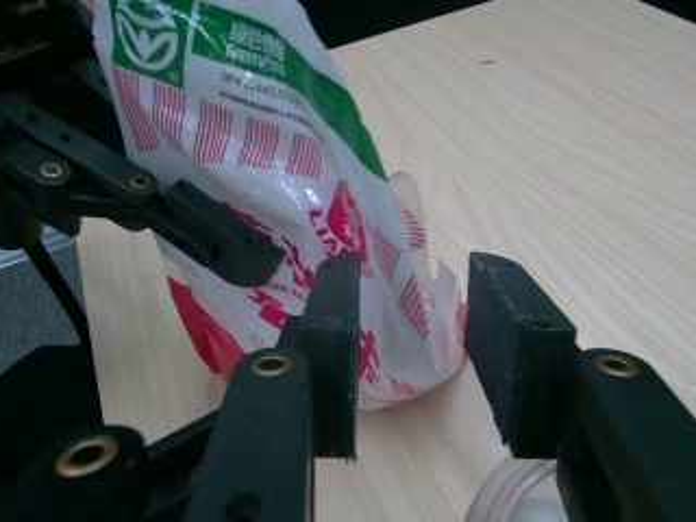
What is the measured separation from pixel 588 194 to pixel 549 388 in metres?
0.285

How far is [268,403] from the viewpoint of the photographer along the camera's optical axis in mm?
61

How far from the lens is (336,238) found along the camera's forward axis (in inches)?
5.65

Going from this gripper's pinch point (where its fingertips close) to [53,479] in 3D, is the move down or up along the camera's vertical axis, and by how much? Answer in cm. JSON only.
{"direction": "down", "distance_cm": 1.8}

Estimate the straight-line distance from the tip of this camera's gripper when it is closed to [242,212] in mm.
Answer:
63

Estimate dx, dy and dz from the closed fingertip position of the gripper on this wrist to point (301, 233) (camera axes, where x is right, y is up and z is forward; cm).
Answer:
(-2.9, 1.5, 3.2)

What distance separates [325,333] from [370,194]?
0.229ft

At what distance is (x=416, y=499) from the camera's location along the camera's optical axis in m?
0.208

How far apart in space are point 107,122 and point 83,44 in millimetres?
25

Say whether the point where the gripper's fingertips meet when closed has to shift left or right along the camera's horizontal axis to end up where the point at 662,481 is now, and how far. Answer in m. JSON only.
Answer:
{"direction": "right", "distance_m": 0.018}

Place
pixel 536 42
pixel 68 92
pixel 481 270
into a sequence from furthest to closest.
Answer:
pixel 536 42
pixel 68 92
pixel 481 270

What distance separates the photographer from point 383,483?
21.3cm

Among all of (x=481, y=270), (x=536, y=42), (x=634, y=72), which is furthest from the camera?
(x=536, y=42)

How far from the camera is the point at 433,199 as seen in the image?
329 millimetres

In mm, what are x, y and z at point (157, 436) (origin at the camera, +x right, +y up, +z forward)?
(-94, -87, 240)

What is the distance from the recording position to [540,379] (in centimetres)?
7.4

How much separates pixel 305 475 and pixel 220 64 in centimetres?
11.0

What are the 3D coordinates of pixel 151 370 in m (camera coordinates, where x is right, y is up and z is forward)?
(-0.107, -0.060, 0.264)

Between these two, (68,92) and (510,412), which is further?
(68,92)

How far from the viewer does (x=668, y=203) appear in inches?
12.00

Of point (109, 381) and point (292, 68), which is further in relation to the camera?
point (109, 381)

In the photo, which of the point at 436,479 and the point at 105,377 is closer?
the point at 436,479

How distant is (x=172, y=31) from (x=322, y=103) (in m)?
0.042

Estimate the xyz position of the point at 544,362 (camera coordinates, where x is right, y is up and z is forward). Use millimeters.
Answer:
(31, -16, 73)

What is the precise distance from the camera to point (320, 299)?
0.084 metres

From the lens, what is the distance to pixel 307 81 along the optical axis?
0.125 m
